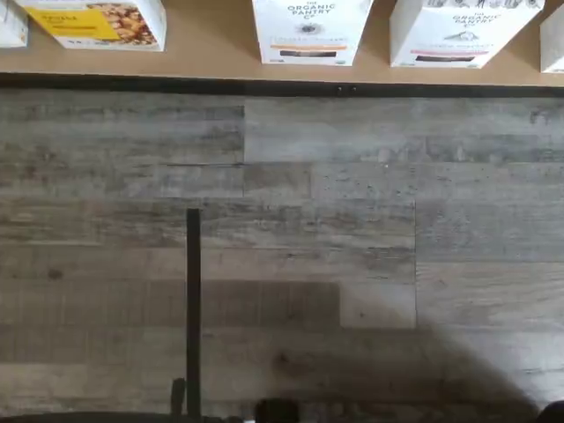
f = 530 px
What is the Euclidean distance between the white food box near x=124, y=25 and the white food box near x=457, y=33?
Roughly 38.2 centimetres
